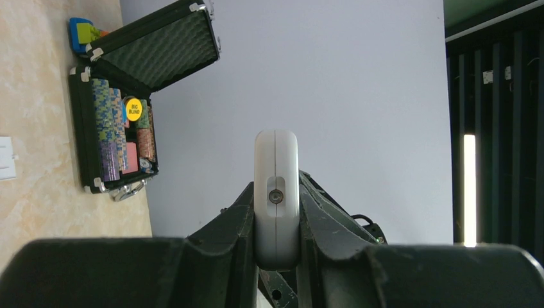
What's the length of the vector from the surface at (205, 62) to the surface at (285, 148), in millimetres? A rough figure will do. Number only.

673

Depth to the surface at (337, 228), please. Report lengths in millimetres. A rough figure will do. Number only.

88

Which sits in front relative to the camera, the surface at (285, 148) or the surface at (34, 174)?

surface at (285, 148)

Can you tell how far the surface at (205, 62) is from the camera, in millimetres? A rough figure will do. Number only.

710

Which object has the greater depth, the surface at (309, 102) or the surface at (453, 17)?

surface at (453, 17)

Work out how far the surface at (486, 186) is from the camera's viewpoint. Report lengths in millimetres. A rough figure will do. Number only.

2082

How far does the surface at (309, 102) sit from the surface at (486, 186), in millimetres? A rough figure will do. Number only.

1998

